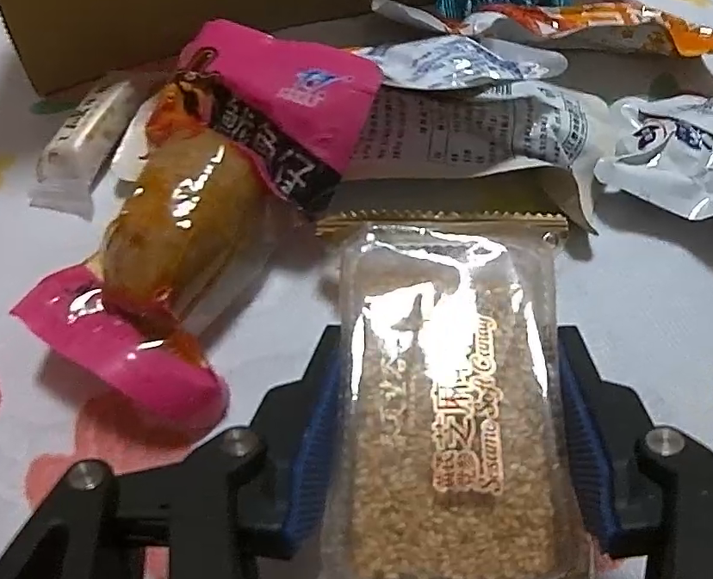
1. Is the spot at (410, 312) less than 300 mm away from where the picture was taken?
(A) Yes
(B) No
(A) Yes
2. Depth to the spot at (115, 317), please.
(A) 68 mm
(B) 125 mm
(B) 125 mm
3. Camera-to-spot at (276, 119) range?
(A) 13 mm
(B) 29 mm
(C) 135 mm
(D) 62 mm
(C) 135 mm
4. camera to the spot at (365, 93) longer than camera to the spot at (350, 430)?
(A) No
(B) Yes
(B) Yes
